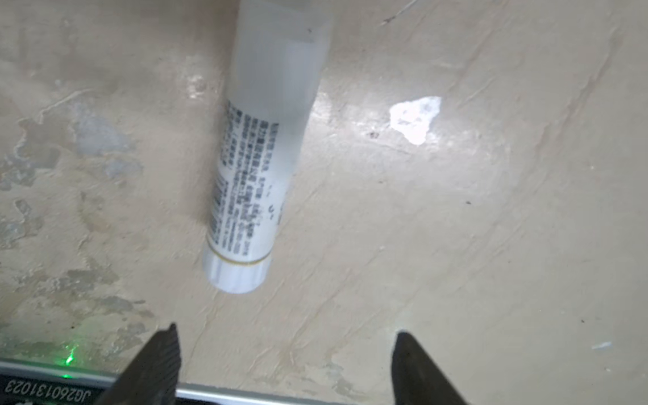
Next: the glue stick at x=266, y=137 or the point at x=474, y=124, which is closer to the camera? the glue stick at x=266, y=137
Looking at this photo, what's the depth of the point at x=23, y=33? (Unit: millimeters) about 101 mm
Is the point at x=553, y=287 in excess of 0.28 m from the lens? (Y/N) N
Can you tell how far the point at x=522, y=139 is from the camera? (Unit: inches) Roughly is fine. about 6 in
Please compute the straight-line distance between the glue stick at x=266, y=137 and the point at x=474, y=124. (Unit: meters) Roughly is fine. about 0.08 m
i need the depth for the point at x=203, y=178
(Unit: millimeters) about 139 mm
